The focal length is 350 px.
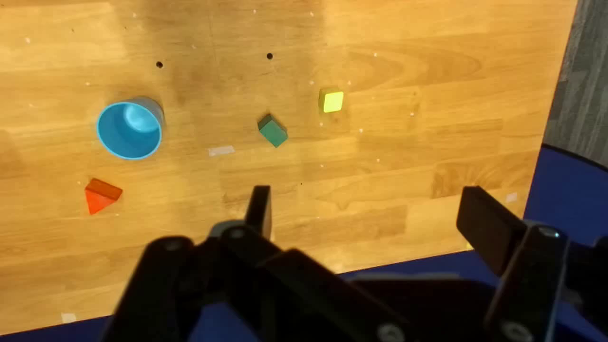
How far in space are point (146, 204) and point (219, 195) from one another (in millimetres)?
124

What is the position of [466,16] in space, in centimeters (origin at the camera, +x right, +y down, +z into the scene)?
(26.4, -25.7, 57.4)

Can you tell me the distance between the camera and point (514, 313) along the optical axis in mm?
74

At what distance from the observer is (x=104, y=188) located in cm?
57.3

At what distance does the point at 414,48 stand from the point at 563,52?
0.291 m

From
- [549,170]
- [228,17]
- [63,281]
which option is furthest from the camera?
[549,170]

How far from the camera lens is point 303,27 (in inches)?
21.10

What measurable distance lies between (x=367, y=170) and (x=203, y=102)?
1.040 ft

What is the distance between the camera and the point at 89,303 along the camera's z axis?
66.3cm

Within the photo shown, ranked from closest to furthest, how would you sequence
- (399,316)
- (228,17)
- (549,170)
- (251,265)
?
(399,316) < (251,265) < (228,17) < (549,170)

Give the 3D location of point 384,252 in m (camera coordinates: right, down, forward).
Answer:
(0.168, 0.170, 0.742)

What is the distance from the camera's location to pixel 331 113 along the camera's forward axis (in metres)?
0.598

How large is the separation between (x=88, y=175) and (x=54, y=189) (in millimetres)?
58

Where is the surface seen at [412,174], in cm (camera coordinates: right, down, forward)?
(20.7, 0.3, 67.6)

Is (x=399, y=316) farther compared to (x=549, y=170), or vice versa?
(x=549, y=170)

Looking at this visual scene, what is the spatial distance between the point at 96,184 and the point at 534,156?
2.702 ft

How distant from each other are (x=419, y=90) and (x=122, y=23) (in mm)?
477

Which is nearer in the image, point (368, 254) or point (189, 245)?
point (189, 245)

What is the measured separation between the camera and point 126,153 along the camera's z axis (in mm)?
515

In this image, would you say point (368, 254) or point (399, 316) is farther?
point (368, 254)

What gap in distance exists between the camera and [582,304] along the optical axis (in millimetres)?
115

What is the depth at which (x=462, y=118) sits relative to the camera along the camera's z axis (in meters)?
0.648

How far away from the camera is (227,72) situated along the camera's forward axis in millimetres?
543
